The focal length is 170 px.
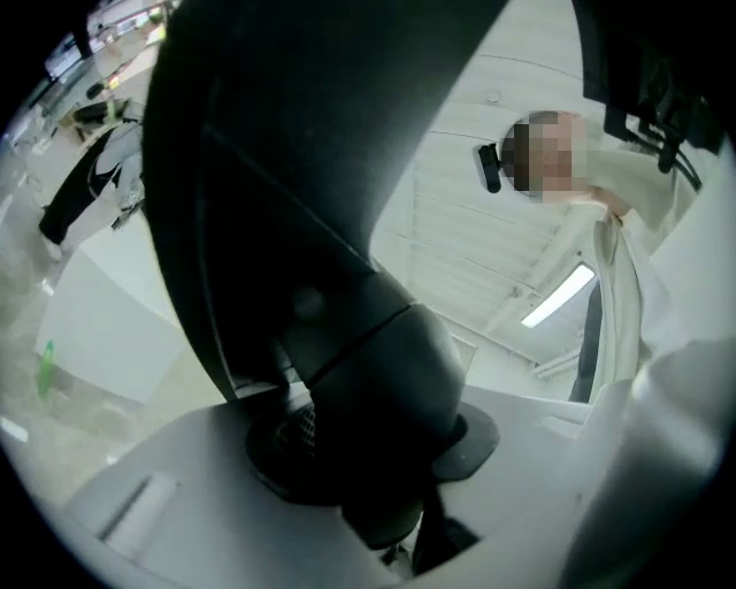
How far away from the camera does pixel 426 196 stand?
1747 mm

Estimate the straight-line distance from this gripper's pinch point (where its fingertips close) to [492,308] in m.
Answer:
2.929

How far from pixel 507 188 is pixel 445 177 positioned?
1.954 feet

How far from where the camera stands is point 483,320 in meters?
2.642

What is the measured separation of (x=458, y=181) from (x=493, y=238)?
719 millimetres

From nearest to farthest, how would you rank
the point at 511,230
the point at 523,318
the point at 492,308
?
the point at 511,230 < the point at 523,318 < the point at 492,308

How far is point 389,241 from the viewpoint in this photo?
2.695 m

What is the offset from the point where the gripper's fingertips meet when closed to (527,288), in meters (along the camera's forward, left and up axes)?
(1.351, -1.685, 0.092)

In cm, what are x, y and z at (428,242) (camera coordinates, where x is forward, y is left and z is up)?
(222.8, -81.9, 67.4)

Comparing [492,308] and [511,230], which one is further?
[492,308]

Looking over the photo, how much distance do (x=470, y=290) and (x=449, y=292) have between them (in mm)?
409

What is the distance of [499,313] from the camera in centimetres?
221.2

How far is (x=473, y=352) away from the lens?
275.4 centimetres

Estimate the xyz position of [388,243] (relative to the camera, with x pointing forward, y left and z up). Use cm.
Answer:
(274.3, -33.0, 78.9)

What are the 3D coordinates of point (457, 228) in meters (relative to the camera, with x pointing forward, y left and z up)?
(1.806, -1.028, 0.733)

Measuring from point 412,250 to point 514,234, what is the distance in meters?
1.401

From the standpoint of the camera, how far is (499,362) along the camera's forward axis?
2.468 metres

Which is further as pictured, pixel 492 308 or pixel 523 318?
pixel 492 308

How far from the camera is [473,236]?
1742 millimetres

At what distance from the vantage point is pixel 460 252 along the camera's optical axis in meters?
2.019

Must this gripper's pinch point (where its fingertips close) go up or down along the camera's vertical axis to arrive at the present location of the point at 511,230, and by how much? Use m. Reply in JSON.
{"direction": "up", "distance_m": 0.667}

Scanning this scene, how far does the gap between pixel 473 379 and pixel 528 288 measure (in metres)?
1.837

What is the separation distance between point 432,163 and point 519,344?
119.59 inches

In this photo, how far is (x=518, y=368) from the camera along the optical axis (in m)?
2.295

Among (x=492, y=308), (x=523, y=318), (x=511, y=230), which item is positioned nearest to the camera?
(x=511, y=230)
